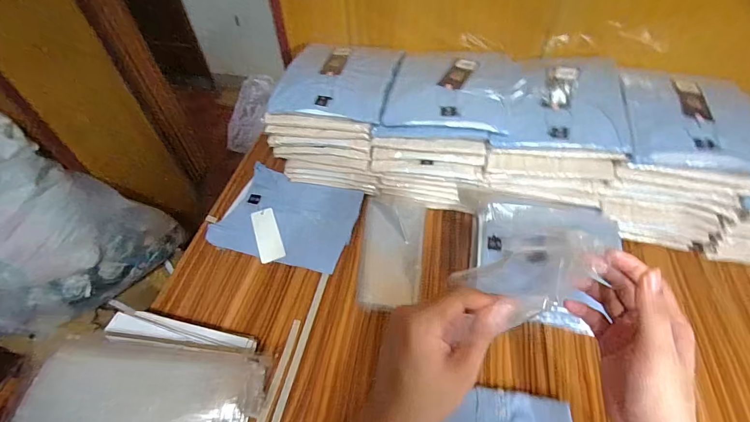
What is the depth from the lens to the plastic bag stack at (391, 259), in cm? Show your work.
Edge pixels: (397, 197), (385, 309)
Actual span across the view ≈ 22.1 cm
Span in the image = sqrt((397 - 385)^2 + (309 - 197)^2) = 113 px
Focal length ≈ 370 px
Depth = focal length * actual span / span in the image = 370 * 22.1 / 113 = 72.4 cm
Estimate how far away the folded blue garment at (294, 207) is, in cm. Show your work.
Edge pixels: (208, 225), (337, 262)
Actual span across the view ≈ 27.8 cm
Span in the image = sqrt((337 - 208)^2 + (262 - 225)^2) = 134 px
Depth = focal length * actual span / span in the image = 370 * 27.8 / 134 = 76.8 cm
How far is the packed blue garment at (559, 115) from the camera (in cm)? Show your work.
Edge pixels: (488, 139), (630, 139)
Actual span across the view ≈ 25.3 cm
Span in the image = 630 - 488 = 142 px
Depth = focal length * actual span / span in the image = 370 * 25.3 / 142 = 65.9 cm
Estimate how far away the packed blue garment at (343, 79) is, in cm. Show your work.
Edge pixels: (267, 112), (402, 52)
Actual span across the view ≈ 29.0 cm
Span in the image = sqrt((402 - 267)^2 + (112 - 52)^2) = 148 px
Depth = focal length * actual span / span in the image = 370 * 29.0 / 148 = 72.5 cm
